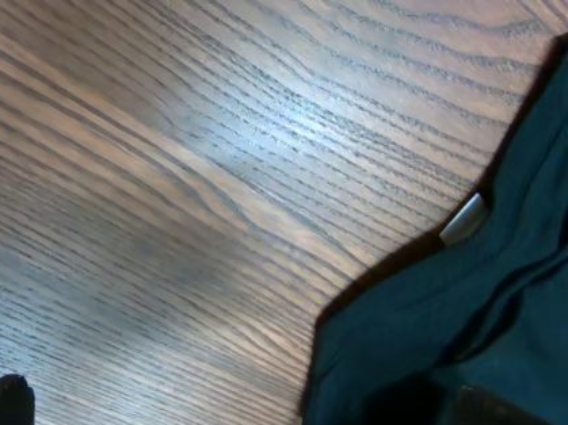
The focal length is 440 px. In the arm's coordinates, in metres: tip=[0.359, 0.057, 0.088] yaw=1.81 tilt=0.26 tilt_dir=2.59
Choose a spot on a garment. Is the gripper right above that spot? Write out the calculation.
Garment: pixel (541, 272)
Where the gripper would land: (200, 263)
Gap right in the image ≈ 0.168 m
Gap up in the image ≈ -0.011 m
Image right, in the arm's axes = (cos(yaw), sin(yaw)) = (cos(1.81), sin(1.81)) = (-0.237, 0.972)
Image up, in the arm's axes = (-sin(yaw), cos(yaw)) = (-0.972, -0.237)
Move = gap right · image right + gap up · image up = 0.168 · (-0.237, 0.972) + (-0.011) · (-0.972, -0.237) = (-0.029, 0.166) m
Target = tip + move = (0.359, 0.057) + (-0.029, 0.166) = (0.330, 0.223) m
Length of the move = √((-0.029)² + 0.166²) = 0.169 m
Lined up (within 0.02 m)? 0.169 ≥ 0.02, so no
